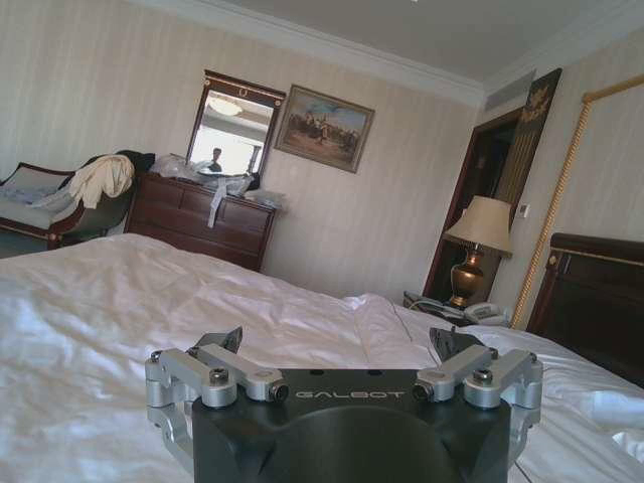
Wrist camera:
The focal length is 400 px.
How far does the camera sit from the surface at (48, 51)? Report lengths in meters. Number only.
Answer: 3.54
Can you estimate how far the surface at (322, 333) is from the surface at (409, 139)? Report lengths in meters. Number only.
Answer: 2.96
From this vantage point, how far off is the surface at (322, 333)? Report lengths in meters. Number only.
Answer: 1.23
what's the real distance the surface at (92, 207) to the surface at (53, 93)
Report lengths in meters. Number only.
Answer: 1.50
